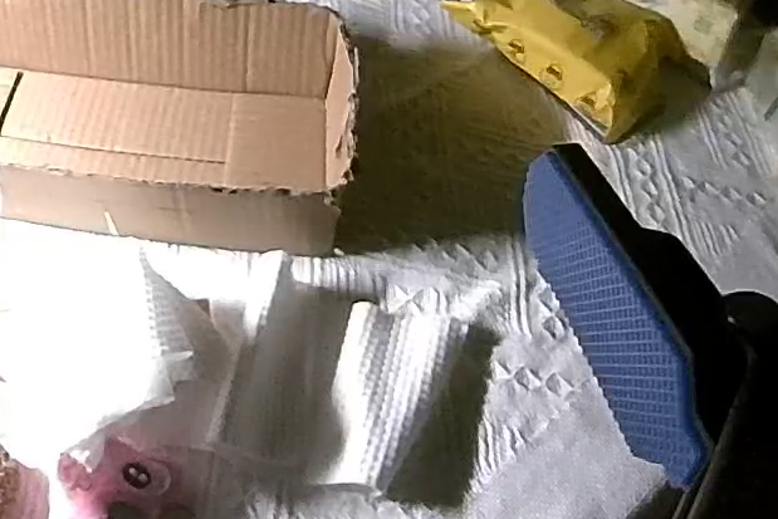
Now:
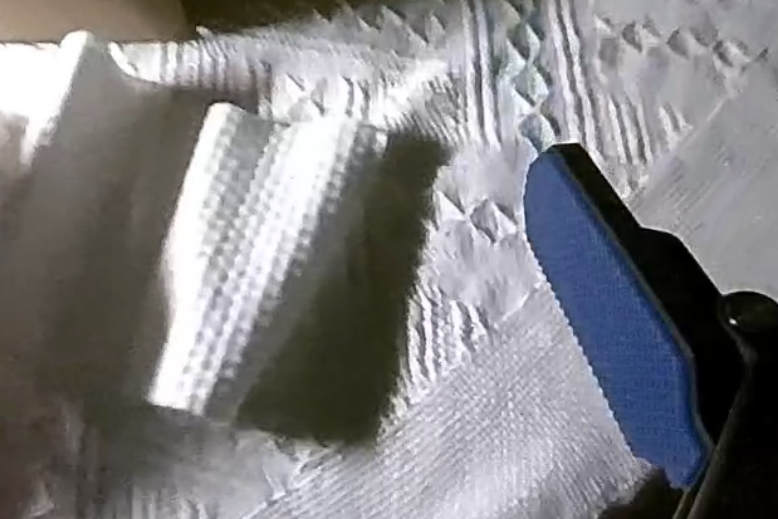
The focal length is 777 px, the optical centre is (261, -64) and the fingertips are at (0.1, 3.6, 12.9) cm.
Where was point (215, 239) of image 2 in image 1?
[371, 385]
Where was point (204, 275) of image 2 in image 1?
[367, 406]
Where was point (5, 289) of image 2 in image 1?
[237, 416]
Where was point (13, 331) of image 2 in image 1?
[238, 443]
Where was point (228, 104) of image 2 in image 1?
[367, 303]
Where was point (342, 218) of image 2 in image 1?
[442, 375]
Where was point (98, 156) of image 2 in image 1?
[285, 333]
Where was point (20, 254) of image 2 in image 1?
[247, 396]
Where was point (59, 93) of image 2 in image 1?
[269, 293]
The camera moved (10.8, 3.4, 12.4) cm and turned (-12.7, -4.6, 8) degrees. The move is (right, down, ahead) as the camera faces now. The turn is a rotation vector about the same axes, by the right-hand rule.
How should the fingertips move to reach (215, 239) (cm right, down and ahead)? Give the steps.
In image 1: (371, 385)
Lens distortion: too large to triangulate
Estimated depth ≈ 20.1 cm
Right of the camera ≈ -1.3 cm
Down from the camera ≈ 8.3 cm
Offset = (right, down, depth) − fingertips = (-1.3, 8.3, 20.1) − (0.1, 3.6, 12.9) = (-1.4, 4.7, 7.2) cm
Is that point where the fingertips would close? no
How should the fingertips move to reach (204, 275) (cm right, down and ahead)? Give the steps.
In image 1: (367, 406)
Lens distortion: too large to triangulate
Estimated depth ≈ 19.2 cm
Right of the camera ≈ -1.5 cm
Down from the camera ≈ 9.0 cm
Offset = (right, down, depth) − fingertips = (-1.5, 9.0, 19.2) − (0.1, 3.6, 12.9) = (-1.6, 5.4, 6.3) cm
Is that point where the fingertips would close? no
